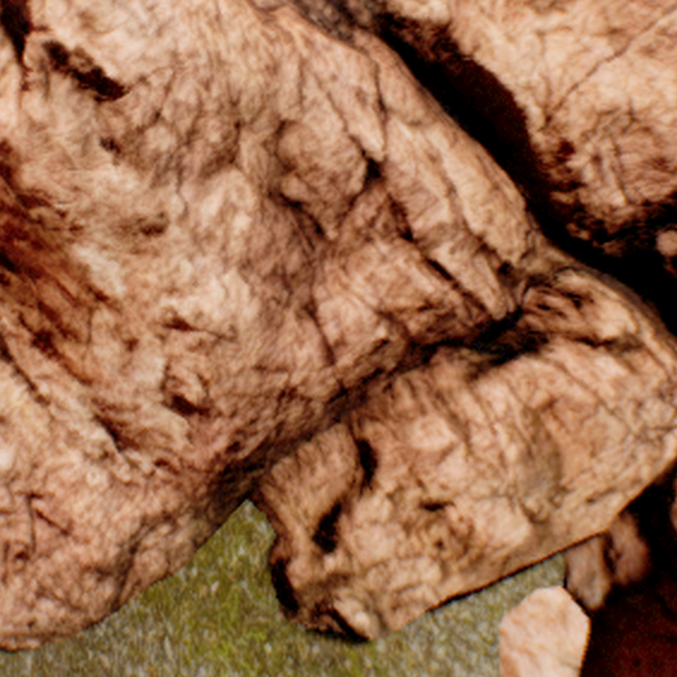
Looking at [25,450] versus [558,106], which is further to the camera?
[25,450]

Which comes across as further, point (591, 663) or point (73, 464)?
point (73, 464)

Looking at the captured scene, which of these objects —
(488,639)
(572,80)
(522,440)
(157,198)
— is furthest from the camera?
(488,639)

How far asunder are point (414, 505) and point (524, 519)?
697 mm

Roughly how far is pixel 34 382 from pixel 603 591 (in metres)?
4.06

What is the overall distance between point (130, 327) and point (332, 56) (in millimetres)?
2222

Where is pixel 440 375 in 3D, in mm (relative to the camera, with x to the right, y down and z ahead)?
(674, 212, 5700)

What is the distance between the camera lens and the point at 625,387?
17.9ft

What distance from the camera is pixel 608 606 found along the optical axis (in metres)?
5.48

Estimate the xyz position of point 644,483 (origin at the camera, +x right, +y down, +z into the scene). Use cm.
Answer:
(190, 85, 558)

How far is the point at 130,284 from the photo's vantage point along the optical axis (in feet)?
15.9

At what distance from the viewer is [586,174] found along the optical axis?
205 inches

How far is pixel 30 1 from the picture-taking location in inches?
156

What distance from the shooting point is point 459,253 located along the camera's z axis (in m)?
5.34

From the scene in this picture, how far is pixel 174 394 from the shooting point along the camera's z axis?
5.37 metres

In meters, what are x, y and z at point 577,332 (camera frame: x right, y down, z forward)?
(1.55, -0.09, 5.52)

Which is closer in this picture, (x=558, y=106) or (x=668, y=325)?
(x=558, y=106)

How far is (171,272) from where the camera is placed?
15.7ft

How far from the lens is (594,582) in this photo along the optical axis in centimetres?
562

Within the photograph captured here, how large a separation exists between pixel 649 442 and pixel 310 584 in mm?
2432

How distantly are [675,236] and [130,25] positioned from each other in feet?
12.5

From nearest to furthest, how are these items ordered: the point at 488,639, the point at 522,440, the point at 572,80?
the point at 572,80 → the point at 522,440 → the point at 488,639

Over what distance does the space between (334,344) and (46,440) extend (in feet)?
7.78
